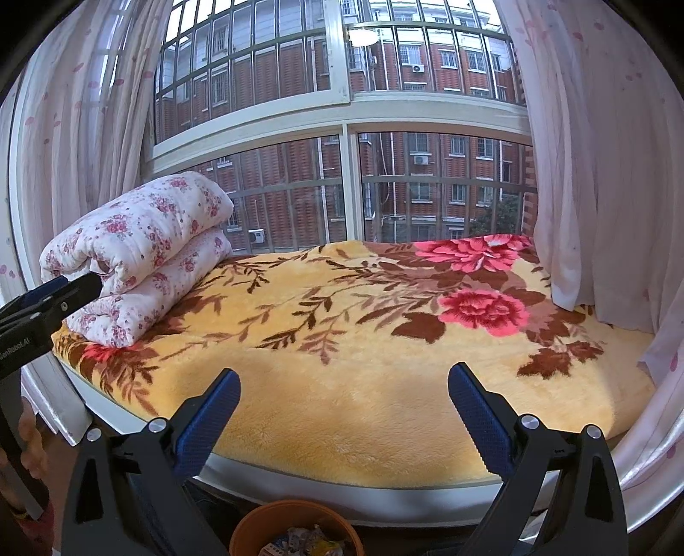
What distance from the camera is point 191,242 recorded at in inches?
26.79

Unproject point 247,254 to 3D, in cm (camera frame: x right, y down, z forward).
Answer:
(-41.6, -18.1, 106.0)

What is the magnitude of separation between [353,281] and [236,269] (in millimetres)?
373

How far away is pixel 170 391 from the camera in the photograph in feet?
1.043

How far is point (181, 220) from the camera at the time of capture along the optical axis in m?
0.588

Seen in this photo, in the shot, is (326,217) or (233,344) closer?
(233,344)

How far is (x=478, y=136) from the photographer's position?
0.616 meters

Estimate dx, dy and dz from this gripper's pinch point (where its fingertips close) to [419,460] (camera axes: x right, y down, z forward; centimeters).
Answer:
(7.7, 13.6, 10.1)

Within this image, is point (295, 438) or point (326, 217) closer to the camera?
point (295, 438)

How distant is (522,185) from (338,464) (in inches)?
40.16

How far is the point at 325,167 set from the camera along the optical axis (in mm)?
851

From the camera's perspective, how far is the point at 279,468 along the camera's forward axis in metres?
0.259

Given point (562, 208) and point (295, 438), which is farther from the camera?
point (562, 208)

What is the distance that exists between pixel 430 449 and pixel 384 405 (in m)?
0.080

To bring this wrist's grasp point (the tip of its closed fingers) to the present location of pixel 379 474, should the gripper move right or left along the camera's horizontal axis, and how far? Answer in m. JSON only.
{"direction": "right", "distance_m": 0.035}

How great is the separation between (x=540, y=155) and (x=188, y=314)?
96.0 centimetres

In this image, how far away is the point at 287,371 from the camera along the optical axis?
369 mm

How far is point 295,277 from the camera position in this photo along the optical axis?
68.0cm

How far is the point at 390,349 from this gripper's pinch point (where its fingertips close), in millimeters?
312

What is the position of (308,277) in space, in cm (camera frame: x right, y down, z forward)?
(-9.6, -5.0, 68.0)

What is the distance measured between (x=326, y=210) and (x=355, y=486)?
2.849ft

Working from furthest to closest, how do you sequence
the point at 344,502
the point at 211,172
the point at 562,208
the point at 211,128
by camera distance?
the point at 211,172 > the point at 211,128 > the point at 562,208 > the point at 344,502

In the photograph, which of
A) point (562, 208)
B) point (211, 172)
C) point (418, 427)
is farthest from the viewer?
point (211, 172)

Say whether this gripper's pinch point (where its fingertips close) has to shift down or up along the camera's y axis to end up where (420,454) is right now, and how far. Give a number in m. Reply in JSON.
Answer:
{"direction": "down", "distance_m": 0.131}

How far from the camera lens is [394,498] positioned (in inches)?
12.23

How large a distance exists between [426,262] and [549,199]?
0.397 metres

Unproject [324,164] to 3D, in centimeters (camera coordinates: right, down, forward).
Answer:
(-7.4, -46.6, 84.7)
